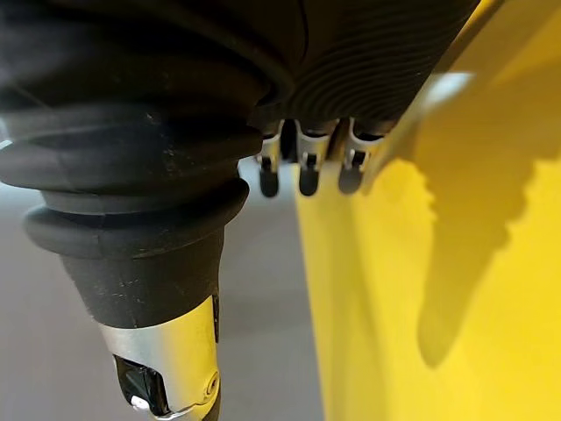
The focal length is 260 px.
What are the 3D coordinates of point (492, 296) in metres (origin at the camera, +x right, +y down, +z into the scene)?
(0.079, 0.028, 0.096)

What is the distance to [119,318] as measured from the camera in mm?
69

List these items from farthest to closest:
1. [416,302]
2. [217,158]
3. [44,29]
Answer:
1. [416,302]
2. [217,158]
3. [44,29]

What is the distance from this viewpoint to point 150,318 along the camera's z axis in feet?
0.229

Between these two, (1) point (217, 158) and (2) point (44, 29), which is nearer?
(2) point (44, 29)

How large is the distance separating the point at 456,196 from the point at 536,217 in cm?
3.1

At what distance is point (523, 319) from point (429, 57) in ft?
0.282

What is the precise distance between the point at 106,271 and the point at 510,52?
0.442ft

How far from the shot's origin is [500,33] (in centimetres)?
8.7

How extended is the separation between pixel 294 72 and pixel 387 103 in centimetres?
3.8

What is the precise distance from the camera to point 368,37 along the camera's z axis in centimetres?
6.5

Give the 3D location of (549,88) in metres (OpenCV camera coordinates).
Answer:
(0.079, -0.038, 0.074)

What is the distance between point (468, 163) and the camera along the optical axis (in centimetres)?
10.2

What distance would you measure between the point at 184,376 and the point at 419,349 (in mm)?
118

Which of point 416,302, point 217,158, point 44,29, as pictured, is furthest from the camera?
point 416,302

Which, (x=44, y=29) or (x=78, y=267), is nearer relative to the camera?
(x=44, y=29)

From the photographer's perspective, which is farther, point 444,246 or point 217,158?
point 444,246

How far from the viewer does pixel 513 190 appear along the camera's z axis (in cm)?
8.6

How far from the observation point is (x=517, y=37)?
8.2 centimetres

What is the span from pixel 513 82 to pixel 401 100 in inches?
1.38

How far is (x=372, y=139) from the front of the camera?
11.9 centimetres

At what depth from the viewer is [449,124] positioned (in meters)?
0.109

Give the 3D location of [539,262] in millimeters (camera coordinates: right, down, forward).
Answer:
(80, 13, 80)
